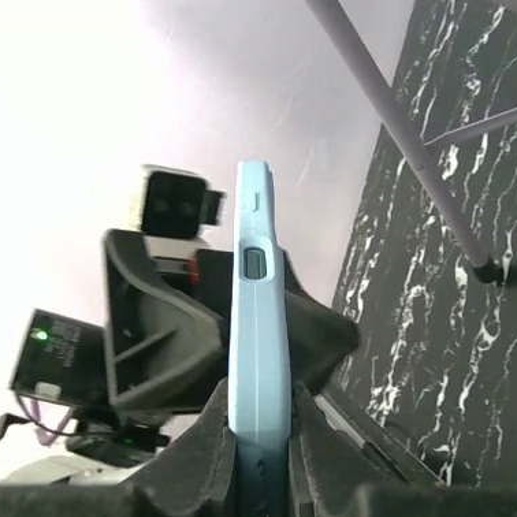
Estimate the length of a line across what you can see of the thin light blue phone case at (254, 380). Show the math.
Actual span ≈ 1.2 cm
Edges: (229, 380), (290, 380)
Span in the image = 290 - 229 = 61 px
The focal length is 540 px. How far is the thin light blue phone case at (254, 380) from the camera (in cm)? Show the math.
Distance = focal length · actual span / span in the image = 540 · 1.2 / 61 = 10.6 cm
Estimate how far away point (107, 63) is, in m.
0.735
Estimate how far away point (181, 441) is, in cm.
10.0
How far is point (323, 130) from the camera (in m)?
0.803
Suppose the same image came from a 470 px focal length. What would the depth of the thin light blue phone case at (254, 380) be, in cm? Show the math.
Distance = focal length · actual span / span in the image = 470 · 1.2 / 61 = 9.2 cm
